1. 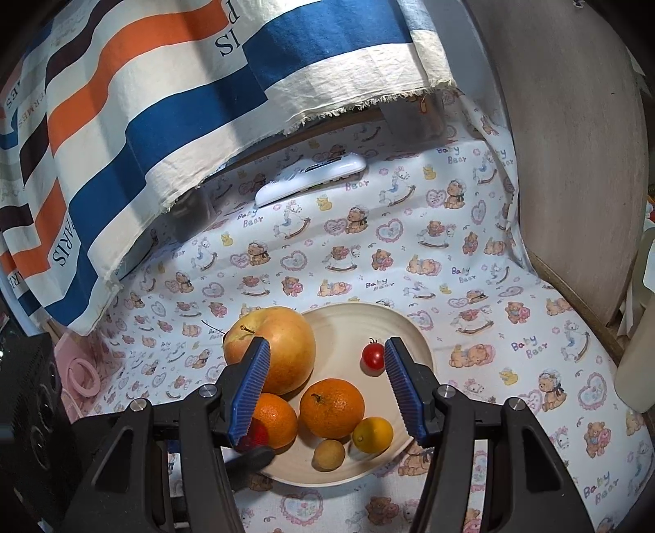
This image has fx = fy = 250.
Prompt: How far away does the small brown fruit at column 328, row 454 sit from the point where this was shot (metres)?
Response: 0.147 m

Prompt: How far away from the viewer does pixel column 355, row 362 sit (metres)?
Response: 0.236 m

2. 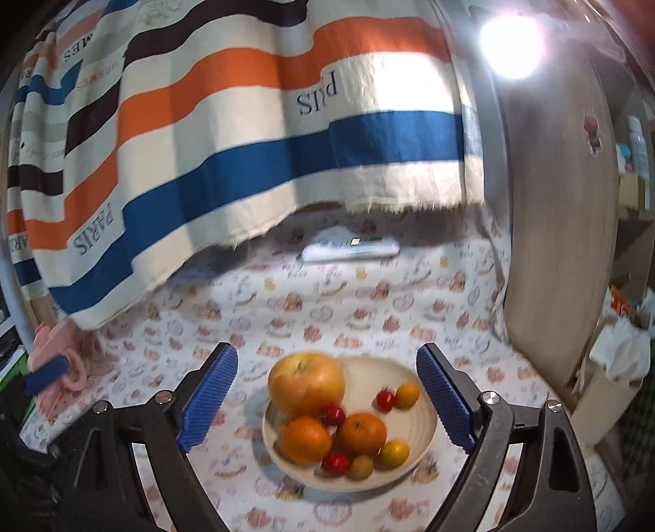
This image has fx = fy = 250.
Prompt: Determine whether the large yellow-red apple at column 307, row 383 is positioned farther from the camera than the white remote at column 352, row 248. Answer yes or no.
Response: no

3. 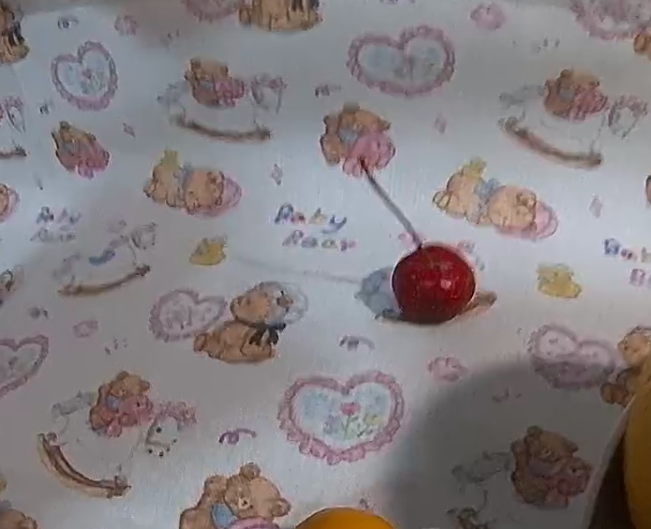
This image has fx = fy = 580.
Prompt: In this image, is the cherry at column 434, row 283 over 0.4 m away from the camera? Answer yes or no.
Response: no

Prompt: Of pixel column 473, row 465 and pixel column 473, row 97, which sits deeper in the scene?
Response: pixel column 473, row 97

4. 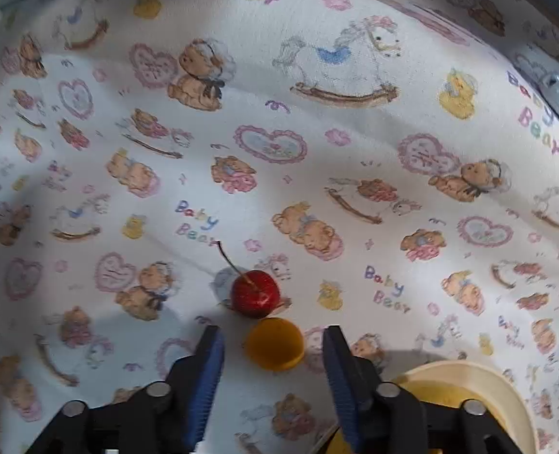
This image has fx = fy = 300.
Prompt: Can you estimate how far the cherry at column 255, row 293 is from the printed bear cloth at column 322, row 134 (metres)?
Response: 0.085 m

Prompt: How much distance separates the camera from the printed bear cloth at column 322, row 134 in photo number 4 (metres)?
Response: 0.128 m

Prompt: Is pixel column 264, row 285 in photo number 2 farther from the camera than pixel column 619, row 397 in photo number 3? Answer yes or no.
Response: yes

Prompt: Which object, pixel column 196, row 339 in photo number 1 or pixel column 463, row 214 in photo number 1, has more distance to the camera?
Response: pixel column 196, row 339 in photo number 1

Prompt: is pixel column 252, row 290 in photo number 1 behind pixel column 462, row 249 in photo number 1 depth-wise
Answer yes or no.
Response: yes

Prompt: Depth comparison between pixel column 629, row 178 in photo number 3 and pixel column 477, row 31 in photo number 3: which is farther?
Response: pixel column 629, row 178 in photo number 3

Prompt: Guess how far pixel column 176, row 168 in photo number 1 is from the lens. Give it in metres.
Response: 0.211 m

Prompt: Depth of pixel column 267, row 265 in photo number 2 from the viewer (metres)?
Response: 0.382 m

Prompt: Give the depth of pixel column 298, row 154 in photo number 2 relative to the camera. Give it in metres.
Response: 0.341 m

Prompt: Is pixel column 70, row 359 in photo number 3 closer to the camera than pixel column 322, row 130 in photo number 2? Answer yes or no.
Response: yes

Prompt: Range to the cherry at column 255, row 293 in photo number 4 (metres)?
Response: 0.149 m

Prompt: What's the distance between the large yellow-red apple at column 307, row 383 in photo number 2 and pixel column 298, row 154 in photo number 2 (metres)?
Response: 0.308 m

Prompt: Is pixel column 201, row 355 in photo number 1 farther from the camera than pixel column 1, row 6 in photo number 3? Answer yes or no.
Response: yes

